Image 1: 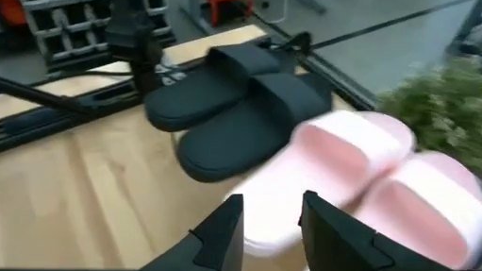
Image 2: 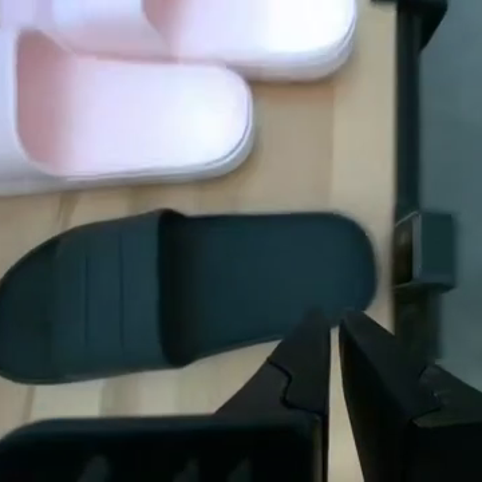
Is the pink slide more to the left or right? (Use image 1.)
Right
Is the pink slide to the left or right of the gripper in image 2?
Left
